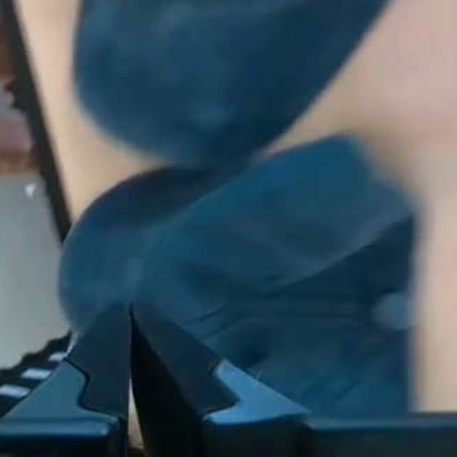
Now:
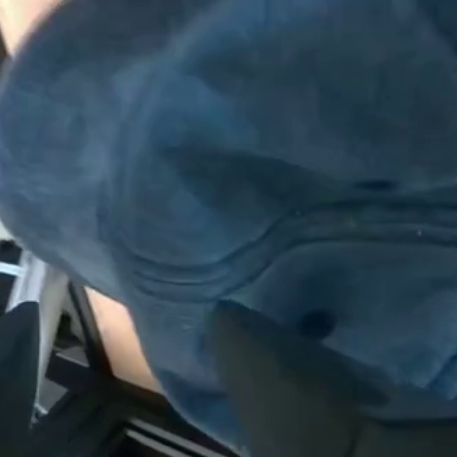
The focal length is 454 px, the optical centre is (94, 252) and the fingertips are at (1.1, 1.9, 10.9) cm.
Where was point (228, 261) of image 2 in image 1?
[201, 320]
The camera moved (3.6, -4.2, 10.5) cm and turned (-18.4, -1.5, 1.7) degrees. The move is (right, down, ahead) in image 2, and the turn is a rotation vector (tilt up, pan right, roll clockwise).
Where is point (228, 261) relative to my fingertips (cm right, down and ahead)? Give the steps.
Same point in image 1: (201, 320)
Lens distortion: small
Without the rotation = (201, 320) rotated by (18.4, 1.5, -1.7) degrees = (214, 169)
Parallax in y = 169 - 261 = -92 px
Pixels from centre = 169 - 252 = -83 px
Depth = (focal length * move down - pixels from centre * move ahead) / parallax = (454 * (-4.2) - (-83) * 10.5) / (-92) = (-1906.8 - (-871.5)) / (-92) = -1035.3 / (-92) = 11.3 cm
Right of the camera = (x - centre x) * depth / focal length = (228 - 94) * 11.3 / 454 = 3.3 cm
Down from the camera = (y - centre y) * depth / focal length = (261 - 252) * 11.3 / 454 = 0.2 cm
Offset = (right, down, depth) - fingertips = (3.3, 0.2, 11.3) - (1.1, 1.9, 10.9) = (2.2, -1.7, 0.4) cm
Would closing now pinch that exact spot? maybe
